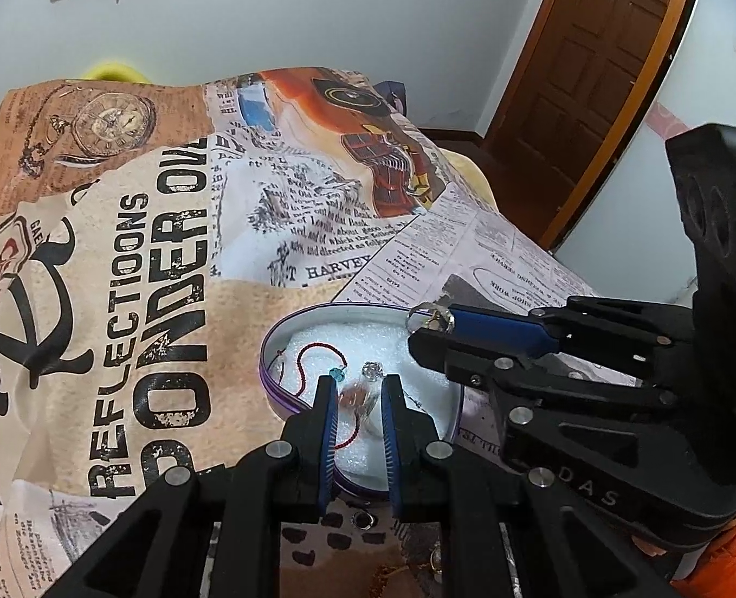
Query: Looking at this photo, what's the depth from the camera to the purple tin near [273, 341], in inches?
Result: 6.1 in.
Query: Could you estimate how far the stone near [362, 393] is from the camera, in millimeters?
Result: 151 mm.
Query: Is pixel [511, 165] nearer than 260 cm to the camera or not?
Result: Yes.
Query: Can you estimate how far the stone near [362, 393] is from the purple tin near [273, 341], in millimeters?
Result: 49 mm.
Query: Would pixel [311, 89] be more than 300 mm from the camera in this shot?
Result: Yes.
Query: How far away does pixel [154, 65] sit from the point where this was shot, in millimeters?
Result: 774 mm.
